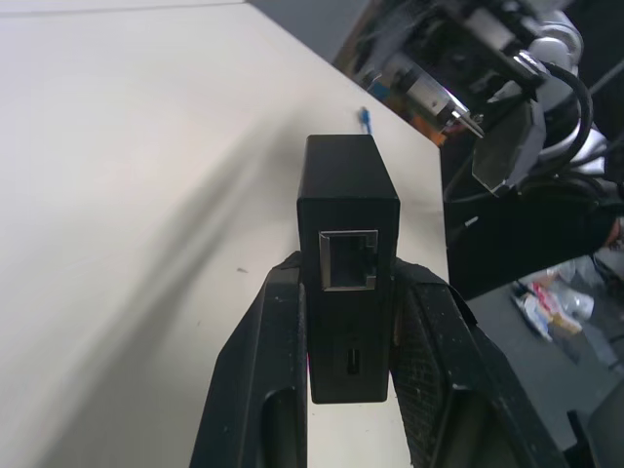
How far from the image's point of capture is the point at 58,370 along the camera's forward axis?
0.142m

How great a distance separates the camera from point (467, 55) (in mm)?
155

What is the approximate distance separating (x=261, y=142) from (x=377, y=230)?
0.274 meters

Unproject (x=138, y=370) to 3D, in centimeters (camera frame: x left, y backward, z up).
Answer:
(7.1, -15.6, -5.6)

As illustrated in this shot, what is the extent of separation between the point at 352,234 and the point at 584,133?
223 mm

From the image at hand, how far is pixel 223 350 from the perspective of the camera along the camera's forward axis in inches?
2.58

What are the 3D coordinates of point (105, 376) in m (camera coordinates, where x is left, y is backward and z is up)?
(0.081, -0.149, -0.056)

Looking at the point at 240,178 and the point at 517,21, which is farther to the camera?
the point at 240,178

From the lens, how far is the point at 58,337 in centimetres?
14.9

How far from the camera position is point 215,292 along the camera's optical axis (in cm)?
20.3

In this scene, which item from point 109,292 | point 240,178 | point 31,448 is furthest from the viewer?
point 240,178

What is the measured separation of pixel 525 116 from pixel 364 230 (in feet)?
0.446

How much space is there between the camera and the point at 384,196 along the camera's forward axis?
74 mm

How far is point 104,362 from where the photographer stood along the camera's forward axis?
152mm

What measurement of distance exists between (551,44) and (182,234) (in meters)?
0.244

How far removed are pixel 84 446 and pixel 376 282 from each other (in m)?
0.125

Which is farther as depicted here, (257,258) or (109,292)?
(257,258)

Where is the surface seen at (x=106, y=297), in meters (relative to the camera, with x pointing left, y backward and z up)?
(0.091, -0.169, -0.028)

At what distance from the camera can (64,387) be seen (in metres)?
0.140

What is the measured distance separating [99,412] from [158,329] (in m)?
0.041

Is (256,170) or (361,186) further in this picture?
(256,170)

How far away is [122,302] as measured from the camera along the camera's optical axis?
0.171 meters

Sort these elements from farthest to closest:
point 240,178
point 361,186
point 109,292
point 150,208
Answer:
1. point 240,178
2. point 150,208
3. point 109,292
4. point 361,186
